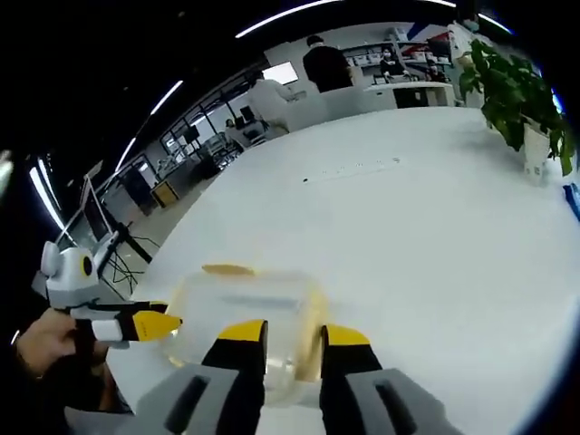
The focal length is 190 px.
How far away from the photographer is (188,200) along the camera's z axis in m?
3.829

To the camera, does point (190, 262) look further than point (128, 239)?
No

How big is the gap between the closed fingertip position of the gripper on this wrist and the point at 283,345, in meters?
0.080

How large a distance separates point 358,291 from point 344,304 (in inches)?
0.82

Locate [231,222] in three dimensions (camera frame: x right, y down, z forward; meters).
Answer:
(-0.137, -0.023, 0.420)

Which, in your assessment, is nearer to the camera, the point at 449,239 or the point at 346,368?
the point at 346,368

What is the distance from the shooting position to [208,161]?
4.530 m

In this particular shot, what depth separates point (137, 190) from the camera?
445.2 cm

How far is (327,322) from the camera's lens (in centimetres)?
17.9

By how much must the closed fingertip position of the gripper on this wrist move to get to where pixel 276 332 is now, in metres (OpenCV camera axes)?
(-0.027, 0.053, 0.061)

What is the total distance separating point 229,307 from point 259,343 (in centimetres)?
18.1

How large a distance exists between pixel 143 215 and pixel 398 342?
6609 mm

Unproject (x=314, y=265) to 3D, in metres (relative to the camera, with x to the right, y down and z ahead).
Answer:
(0.030, 0.041, 0.240)

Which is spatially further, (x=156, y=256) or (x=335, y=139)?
(x=335, y=139)

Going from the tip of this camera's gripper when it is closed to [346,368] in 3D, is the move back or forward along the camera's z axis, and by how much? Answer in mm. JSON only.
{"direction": "back", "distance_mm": 67}

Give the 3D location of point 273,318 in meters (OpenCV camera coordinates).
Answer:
(-0.021, 0.099, 0.204)

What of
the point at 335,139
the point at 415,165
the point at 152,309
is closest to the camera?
the point at 152,309

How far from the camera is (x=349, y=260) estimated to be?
223 millimetres

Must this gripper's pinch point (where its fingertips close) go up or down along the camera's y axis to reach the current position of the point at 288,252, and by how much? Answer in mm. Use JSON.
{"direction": "up", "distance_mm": 27}

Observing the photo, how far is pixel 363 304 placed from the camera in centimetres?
17.6

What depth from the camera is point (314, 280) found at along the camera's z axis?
0.223m

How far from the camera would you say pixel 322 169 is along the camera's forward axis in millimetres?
435

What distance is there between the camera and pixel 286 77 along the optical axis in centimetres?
214.8

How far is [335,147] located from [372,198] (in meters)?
0.302

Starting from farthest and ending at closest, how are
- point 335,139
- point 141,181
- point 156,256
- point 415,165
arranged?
point 141,181
point 335,139
point 156,256
point 415,165

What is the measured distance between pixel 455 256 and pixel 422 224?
65mm

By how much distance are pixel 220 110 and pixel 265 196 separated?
230.78 inches
